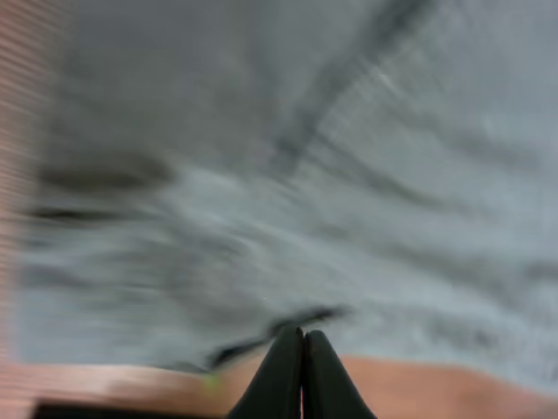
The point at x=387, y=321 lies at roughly 291 mm from the camera.
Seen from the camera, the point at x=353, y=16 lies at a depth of 156 mm.
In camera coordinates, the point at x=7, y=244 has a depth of 213 mm.
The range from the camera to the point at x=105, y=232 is 214 mm.
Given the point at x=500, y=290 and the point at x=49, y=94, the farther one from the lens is the point at x=500, y=290.
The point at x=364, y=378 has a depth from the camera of 376 mm.
